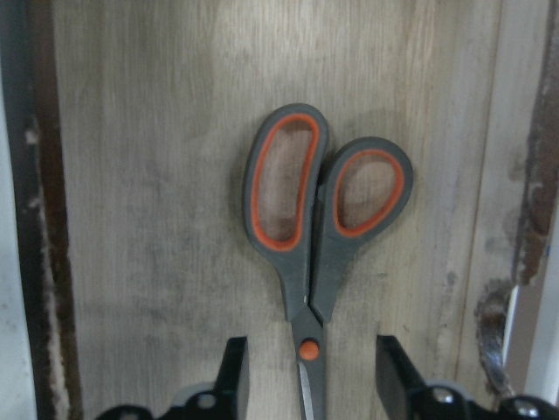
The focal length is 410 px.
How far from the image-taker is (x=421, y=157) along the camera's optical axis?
7.70 inches

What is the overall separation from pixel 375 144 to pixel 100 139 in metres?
0.13

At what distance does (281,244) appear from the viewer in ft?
0.64

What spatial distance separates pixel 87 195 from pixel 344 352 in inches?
5.99

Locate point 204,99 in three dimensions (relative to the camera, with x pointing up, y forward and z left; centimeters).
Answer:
(5.2, 18.9, 3.5)

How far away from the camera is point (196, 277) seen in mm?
204

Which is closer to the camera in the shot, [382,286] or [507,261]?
[507,261]

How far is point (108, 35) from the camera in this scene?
0.603 feet

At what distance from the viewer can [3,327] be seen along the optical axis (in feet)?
0.37

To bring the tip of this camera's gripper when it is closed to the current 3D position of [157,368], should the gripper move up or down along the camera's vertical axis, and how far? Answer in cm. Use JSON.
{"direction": "down", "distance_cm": 2.5}

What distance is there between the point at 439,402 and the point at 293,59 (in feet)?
0.49

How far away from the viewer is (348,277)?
0.21 meters

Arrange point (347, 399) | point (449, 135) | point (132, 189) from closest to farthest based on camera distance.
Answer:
point (449, 135)
point (132, 189)
point (347, 399)

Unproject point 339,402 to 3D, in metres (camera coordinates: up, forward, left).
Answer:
(-0.103, 0.218, -0.032)

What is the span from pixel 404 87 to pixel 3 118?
159mm

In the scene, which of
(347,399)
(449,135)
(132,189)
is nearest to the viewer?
(449,135)

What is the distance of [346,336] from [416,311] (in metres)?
0.04

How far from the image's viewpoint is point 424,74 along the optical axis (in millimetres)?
189

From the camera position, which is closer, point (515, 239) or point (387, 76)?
point (515, 239)

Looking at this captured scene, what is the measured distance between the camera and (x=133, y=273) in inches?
8.02

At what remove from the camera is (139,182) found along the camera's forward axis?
0.20 m

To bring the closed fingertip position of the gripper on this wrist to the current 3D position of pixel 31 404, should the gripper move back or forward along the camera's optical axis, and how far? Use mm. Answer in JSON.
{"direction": "back", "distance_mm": 38}

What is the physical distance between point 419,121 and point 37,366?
0.18 metres

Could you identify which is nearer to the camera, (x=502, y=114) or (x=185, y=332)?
(x=502, y=114)

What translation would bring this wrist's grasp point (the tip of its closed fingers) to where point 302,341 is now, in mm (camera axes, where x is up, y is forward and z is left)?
(-9, 46, 1)

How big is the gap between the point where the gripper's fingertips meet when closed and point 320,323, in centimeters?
4.7

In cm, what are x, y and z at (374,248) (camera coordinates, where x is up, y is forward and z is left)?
(-1.9, 20.4, -4.7)
